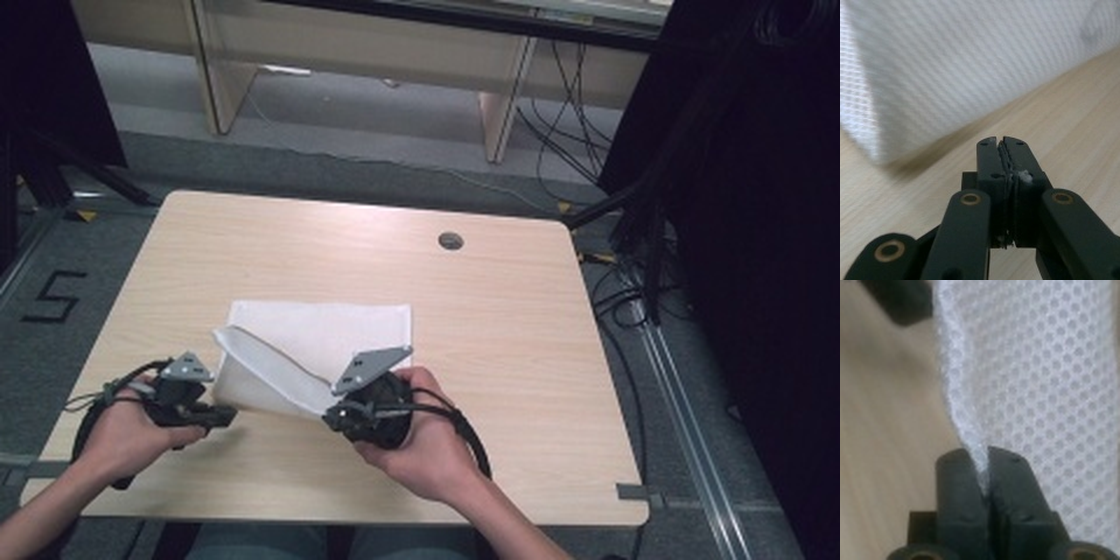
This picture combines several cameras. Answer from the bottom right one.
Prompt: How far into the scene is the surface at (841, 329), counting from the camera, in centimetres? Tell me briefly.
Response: Seen from the camera, the surface at (841, 329) lies at a depth of 27.5 centimetres.

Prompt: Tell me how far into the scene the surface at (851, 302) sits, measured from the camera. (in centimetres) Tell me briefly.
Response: Along the camera's viewing axis, the surface at (851, 302) is 28.6 centimetres out.

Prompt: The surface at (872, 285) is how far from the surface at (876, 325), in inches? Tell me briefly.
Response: The surface at (872, 285) lies at a distance from the surface at (876, 325) of about 2.0 inches.

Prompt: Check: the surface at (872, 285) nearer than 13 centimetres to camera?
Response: no

